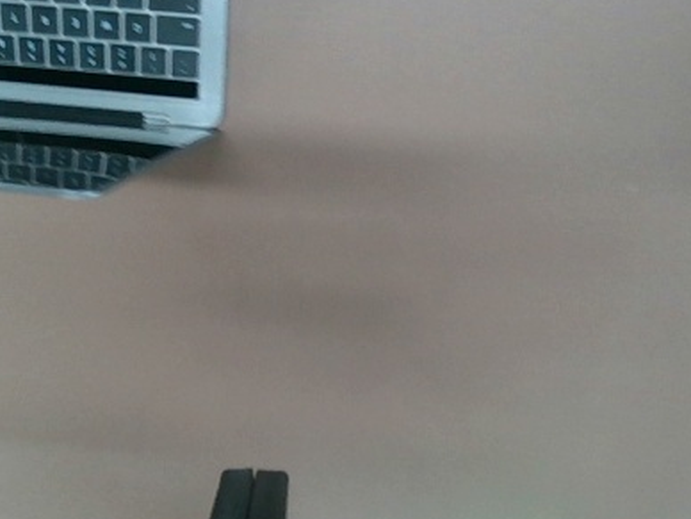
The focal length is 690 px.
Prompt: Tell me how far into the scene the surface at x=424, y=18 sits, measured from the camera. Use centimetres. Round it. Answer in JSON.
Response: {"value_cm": 40}

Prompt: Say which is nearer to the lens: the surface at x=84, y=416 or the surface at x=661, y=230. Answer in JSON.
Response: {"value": "surface at x=661, y=230"}

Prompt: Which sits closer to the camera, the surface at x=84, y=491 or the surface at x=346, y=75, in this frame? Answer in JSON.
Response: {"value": "surface at x=346, y=75"}

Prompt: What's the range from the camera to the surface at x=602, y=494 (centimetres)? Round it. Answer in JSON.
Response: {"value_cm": 52}

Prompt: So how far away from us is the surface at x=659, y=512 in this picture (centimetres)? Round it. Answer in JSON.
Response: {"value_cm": 52}

